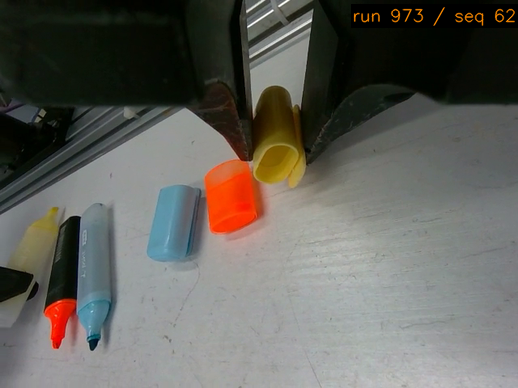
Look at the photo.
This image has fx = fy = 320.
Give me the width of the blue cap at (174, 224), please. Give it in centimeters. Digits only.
2.3
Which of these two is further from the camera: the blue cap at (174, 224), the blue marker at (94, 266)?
blue marker
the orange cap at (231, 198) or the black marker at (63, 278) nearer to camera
orange cap
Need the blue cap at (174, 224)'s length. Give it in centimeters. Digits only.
4.1
